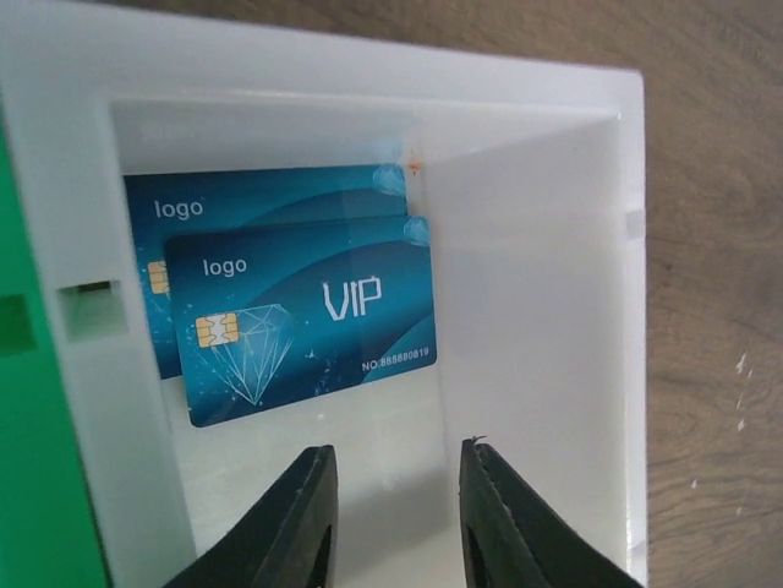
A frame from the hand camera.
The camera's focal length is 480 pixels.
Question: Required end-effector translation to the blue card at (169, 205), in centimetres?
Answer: Left: 6.0 cm / up: 4.1 cm / forward: 5.2 cm.

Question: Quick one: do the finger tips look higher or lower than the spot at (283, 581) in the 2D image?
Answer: Higher.

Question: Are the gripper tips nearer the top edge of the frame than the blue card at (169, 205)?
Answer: No.

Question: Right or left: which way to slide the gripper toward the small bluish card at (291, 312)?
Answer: Left.

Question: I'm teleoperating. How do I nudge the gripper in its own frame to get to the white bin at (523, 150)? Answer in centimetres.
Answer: Right: 3.4 cm / up: 5.3 cm / forward: 6.3 cm.

